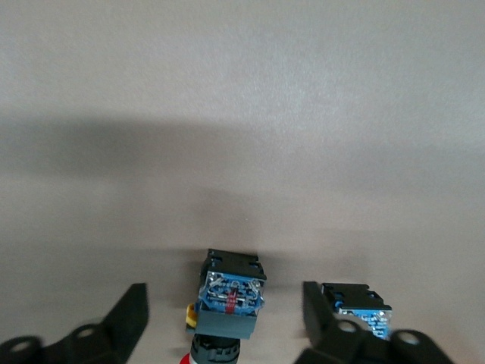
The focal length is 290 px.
**The gripper tips — how far from the button at x=230, y=292?**
Around 0.8 cm.

